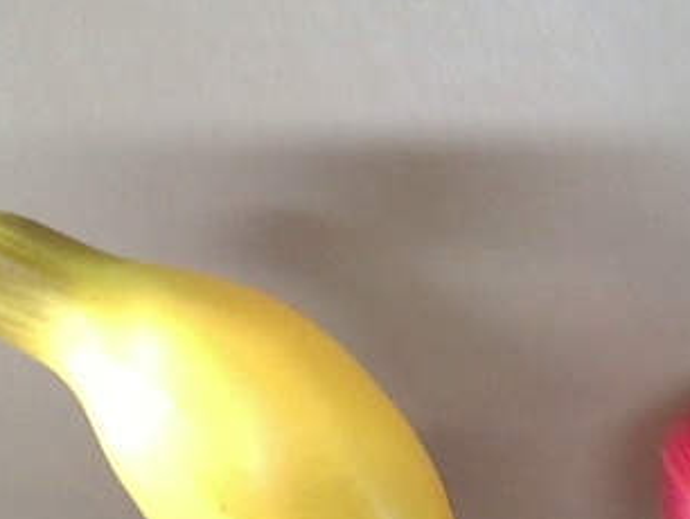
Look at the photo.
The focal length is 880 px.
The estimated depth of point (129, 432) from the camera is 12 cm.
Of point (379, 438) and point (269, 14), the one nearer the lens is point (379, 438).
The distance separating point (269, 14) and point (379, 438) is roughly 14 cm.
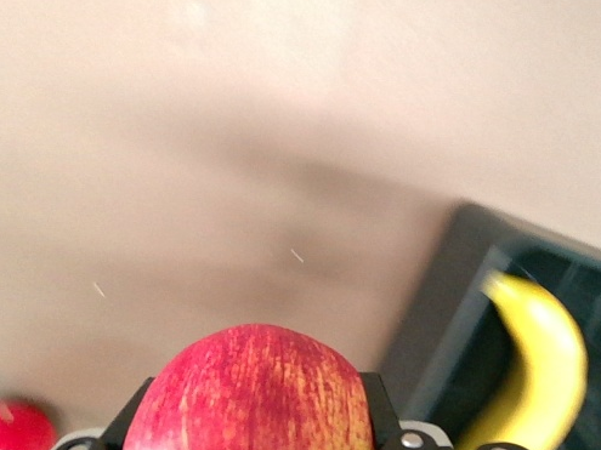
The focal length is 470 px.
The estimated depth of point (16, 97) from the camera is 29 cm.
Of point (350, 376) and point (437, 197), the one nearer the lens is point (350, 376).
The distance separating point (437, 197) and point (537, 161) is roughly 7 cm.
